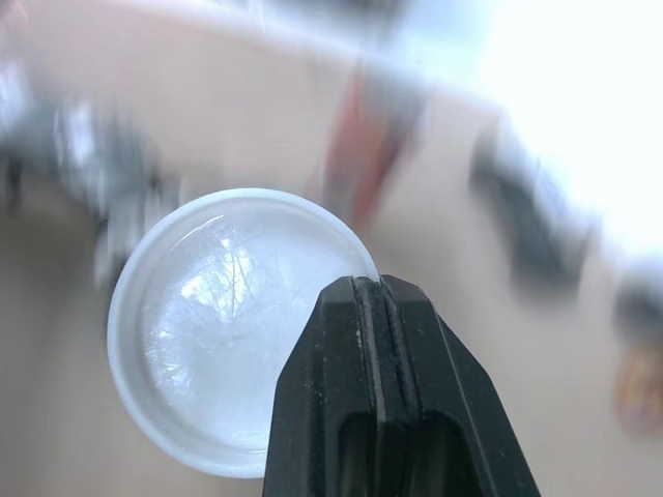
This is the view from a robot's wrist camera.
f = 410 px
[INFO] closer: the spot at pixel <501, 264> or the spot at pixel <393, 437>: the spot at pixel <393, 437>
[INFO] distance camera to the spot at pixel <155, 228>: 4.0 in
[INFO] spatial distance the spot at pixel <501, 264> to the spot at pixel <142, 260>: 19.6 in
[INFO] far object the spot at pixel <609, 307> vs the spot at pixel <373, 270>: the spot at pixel <609, 307>
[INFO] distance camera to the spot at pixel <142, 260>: 4.0 in
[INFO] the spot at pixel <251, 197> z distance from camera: 4.2 in
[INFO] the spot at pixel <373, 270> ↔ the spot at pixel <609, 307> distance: 23.7 in
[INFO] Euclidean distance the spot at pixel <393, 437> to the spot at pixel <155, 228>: 3.0 in
